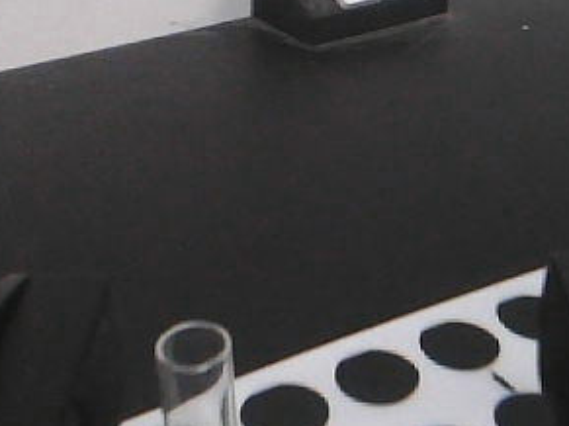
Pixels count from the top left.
Report the depth value at pixel [42, 159].
60.2 cm

Depth reading at pixel [221, 139]?
62.0 cm

How far into the scene is pixel [274, 172], counting from the camera?
58.3 cm

Of pixel [466, 245] and pixel [327, 22], which has the smaller depth?
pixel [466, 245]

Estimate the distance from the camera to pixel [51, 118].
65.2 cm

Quick one: depth of pixel [266, 49]?
75.6 cm

